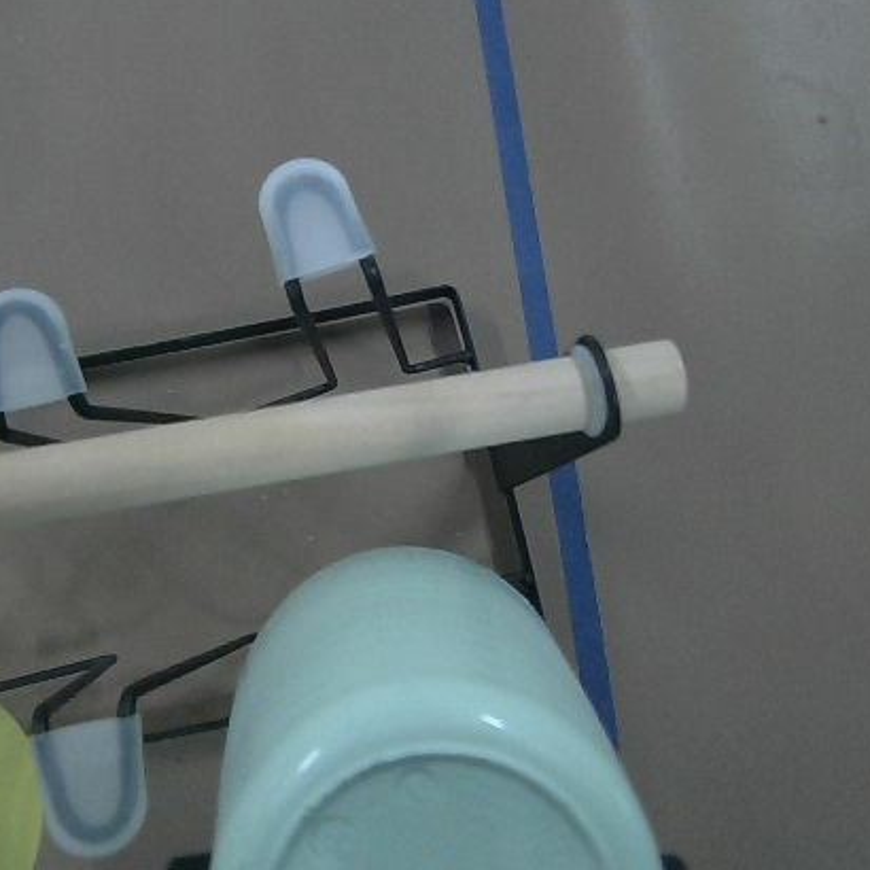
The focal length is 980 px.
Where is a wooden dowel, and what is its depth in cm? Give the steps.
Location: (166, 457)
Opposite edges: (125, 431), (137, 506)
Apparent size = √((137 - 125)² + (506 - 431)²) = 76 px
True size ≈ 1.3 cm
Depth = focal length × true size / apparent size = 980 × 1.3 / 76 = 16.8 cm
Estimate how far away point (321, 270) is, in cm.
20.0
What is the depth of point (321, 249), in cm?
20.1
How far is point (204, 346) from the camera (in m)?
0.362
